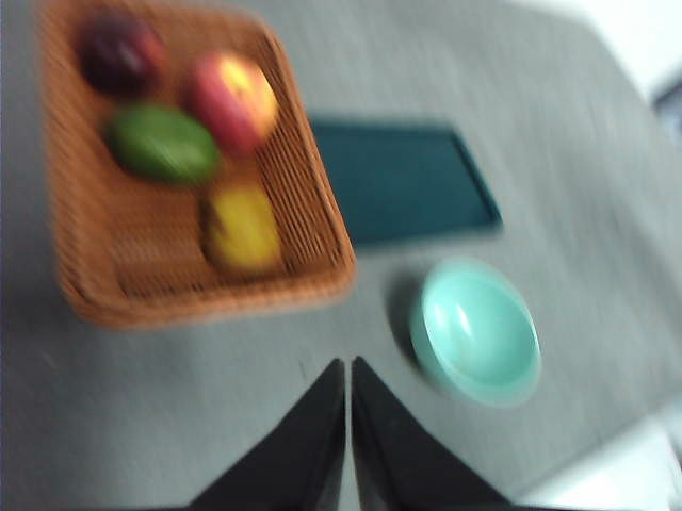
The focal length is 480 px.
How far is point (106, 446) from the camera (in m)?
0.30
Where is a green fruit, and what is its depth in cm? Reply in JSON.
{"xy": [163, 144], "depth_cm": 35.9}
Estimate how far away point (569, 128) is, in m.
0.78
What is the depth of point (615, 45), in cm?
106.9
